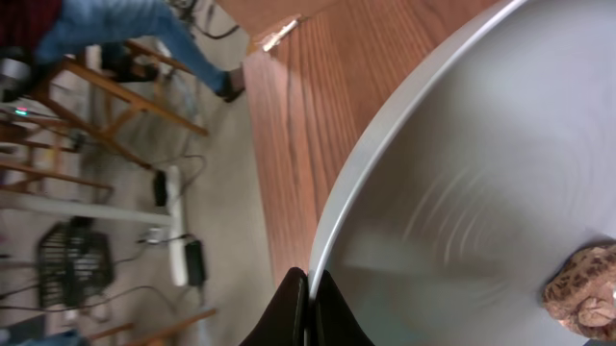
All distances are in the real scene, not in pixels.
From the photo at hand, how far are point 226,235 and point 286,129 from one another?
1.303m

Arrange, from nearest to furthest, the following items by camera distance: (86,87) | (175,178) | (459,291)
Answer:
(459,291) → (175,178) → (86,87)

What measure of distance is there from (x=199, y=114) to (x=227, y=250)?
0.877 m

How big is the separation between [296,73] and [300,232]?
0.213 meters

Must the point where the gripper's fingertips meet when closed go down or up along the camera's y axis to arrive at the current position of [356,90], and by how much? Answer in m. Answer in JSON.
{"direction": "up", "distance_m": 0.132}

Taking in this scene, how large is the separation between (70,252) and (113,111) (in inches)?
36.68

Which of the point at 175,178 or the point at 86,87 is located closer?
the point at 175,178

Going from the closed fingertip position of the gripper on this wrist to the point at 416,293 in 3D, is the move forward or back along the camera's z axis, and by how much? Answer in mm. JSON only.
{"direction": "forward", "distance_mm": 38}

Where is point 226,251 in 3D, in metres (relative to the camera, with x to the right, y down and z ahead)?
(-0.414, 0.389, 1.571)

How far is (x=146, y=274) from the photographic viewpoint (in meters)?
1.827

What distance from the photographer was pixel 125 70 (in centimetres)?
157.8

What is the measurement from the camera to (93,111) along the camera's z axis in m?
2.119

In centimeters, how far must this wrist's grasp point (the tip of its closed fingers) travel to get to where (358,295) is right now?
3.2

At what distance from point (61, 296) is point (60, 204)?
3.532 ft

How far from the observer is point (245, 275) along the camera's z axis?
1.479 metres

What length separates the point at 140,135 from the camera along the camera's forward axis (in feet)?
7.245

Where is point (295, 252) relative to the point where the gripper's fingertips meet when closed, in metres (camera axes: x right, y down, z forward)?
(-0.014, 0.056, 0.262)

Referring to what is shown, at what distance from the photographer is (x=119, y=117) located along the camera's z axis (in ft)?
5.423

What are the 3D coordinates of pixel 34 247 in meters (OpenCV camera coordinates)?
(-1.892, 0.507, 2.131)

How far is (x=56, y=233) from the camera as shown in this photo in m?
2.011

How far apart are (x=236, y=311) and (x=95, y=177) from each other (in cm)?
162.6

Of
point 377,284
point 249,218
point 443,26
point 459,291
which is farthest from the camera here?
point 249,218

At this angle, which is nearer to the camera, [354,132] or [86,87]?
[354,132]

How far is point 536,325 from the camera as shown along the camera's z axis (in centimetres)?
16.4

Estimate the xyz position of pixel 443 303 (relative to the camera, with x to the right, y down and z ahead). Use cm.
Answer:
(6.1, 5.9, 14.2)

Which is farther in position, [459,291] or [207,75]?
[207,75]

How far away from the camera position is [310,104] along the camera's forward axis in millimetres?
400
